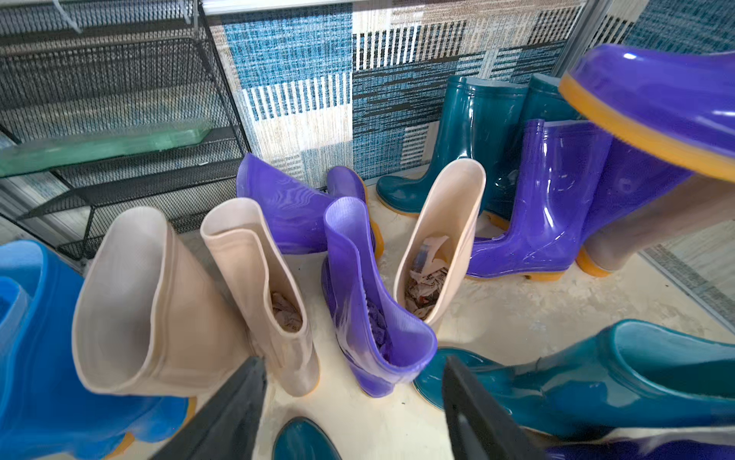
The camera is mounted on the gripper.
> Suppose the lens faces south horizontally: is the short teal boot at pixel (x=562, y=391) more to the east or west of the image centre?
west
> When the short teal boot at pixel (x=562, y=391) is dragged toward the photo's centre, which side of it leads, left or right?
left
